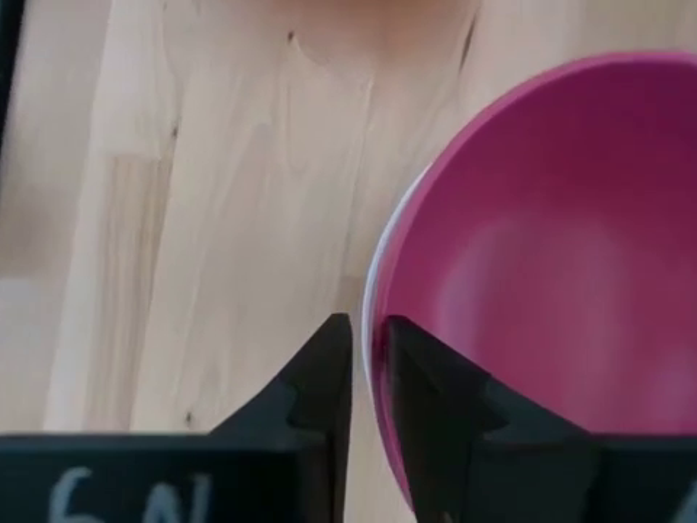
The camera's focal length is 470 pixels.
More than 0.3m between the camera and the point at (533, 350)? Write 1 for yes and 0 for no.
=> 0
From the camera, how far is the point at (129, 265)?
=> About 0.236m.
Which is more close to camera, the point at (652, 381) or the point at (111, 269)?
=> The point at (652, 381).
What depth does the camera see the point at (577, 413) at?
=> About 0.152m.
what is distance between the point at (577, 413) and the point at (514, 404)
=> About 0.103m.
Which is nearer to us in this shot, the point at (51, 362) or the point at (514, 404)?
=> The point at (514, 404).
